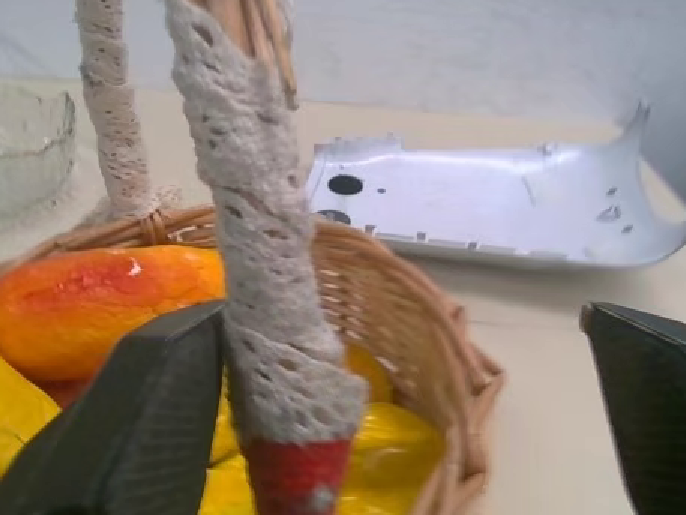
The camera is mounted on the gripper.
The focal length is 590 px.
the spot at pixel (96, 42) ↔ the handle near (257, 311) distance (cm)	17.8
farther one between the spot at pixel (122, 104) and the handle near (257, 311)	spot at pixel (122, 104)
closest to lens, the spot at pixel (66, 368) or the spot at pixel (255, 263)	spot at pixel (255, 263)
